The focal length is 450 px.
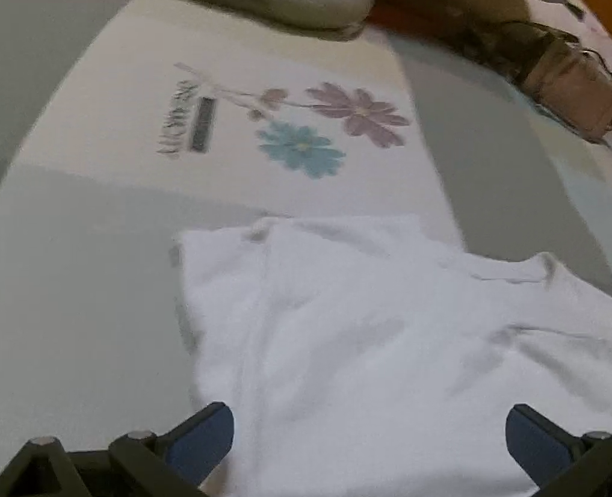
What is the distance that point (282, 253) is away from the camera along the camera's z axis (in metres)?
0.254

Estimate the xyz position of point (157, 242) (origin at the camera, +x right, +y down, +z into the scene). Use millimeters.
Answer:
(-86, -5, 251)

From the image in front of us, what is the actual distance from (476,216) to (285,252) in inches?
8.49

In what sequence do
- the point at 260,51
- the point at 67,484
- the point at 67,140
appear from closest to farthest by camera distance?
the point at 67,484 → the point at 67,140 → the point at 260,51

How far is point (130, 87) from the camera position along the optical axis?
0.333 meters

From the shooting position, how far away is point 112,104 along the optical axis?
0.313 metres

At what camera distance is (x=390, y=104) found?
1.534 feet

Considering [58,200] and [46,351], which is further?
[58,200]

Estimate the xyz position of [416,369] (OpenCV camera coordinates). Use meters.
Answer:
(0.061, 0.067, 0.238)

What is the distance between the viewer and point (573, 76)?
690 mm

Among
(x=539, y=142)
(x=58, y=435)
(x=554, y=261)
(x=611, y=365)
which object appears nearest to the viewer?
(x=58, y=435)

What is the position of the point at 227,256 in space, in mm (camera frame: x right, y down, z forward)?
(-42, 4, 241)

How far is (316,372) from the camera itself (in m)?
0.215

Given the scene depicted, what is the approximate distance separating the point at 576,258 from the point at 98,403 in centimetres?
45.6

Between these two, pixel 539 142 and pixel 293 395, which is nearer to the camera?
pixel 293 395

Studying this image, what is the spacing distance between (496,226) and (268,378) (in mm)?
285

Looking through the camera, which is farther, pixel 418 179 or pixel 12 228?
pixel 418 179

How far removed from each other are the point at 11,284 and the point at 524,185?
0.494 m

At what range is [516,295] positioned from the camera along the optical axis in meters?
0.317

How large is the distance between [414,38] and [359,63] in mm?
218

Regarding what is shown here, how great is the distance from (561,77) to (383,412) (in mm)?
760

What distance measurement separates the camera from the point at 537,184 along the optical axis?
493 millimetres

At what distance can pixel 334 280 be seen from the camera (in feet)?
0.843
